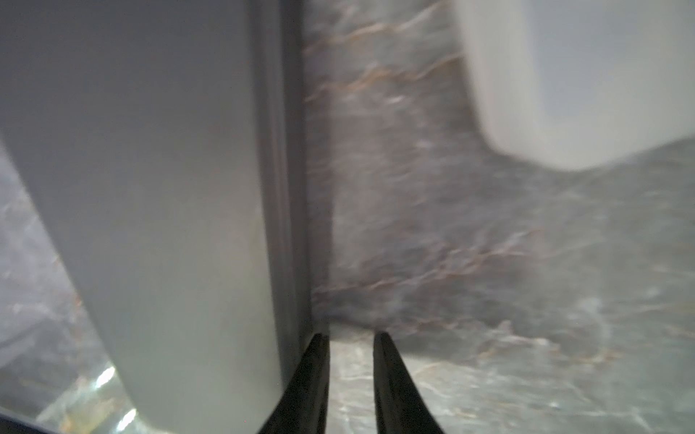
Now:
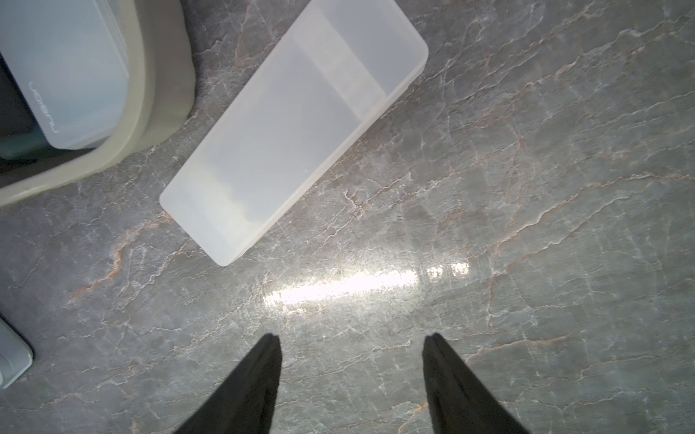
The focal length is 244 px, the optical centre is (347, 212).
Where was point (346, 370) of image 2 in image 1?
out of view
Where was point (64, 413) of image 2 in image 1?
out of view
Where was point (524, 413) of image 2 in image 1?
out of view
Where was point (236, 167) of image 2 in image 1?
out of view
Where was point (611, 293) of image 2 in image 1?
out of view
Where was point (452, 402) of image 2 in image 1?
on the gripper
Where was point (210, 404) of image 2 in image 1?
on the gripper
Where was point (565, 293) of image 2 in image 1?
out of view
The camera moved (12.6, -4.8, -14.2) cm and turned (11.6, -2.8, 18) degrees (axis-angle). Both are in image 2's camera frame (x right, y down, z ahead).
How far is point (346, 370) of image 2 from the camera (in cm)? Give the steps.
Match in image 1: out of view, so can't triangulate
Depth by eye ≈ 22.3 cm
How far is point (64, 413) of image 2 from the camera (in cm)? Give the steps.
Match in image 1: out of view, so can't triangulate
Depth by eye ≈ 27.8 cm
